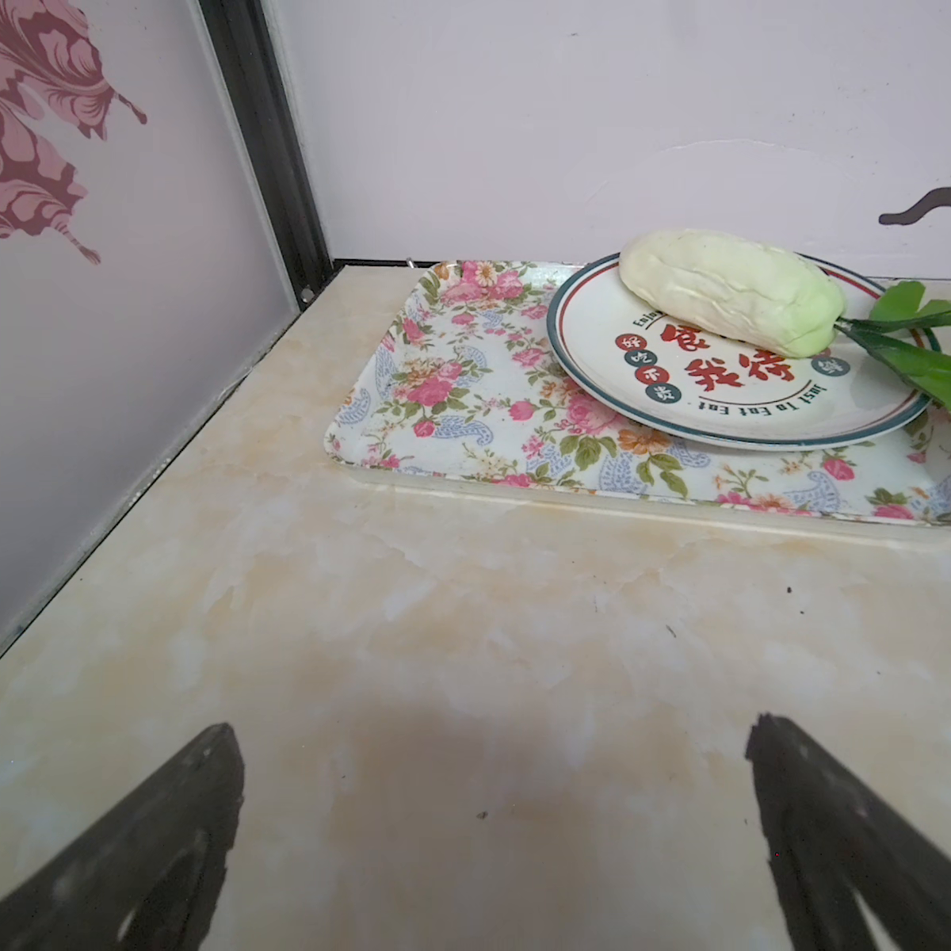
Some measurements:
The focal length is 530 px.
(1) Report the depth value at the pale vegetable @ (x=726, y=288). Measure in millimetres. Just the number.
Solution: 288
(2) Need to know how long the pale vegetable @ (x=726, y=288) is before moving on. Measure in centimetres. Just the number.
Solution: 12.2
